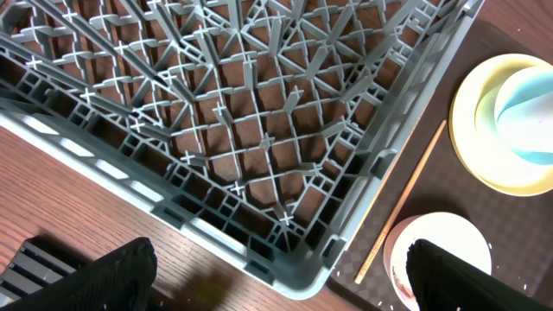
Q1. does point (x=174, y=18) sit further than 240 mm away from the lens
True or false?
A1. True.

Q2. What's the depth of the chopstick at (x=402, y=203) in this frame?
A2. That's 353 mm.

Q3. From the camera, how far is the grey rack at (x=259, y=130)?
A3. 348 mm, roughly.

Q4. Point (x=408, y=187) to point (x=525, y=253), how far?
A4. approx 185 mm

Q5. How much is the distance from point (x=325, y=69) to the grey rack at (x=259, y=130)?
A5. Approximately 113 mm.

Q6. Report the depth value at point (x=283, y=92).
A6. Roughly 350 mm.

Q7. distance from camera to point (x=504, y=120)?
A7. Its depth is about 326 mm.

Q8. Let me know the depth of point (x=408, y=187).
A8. 355 mm or so.

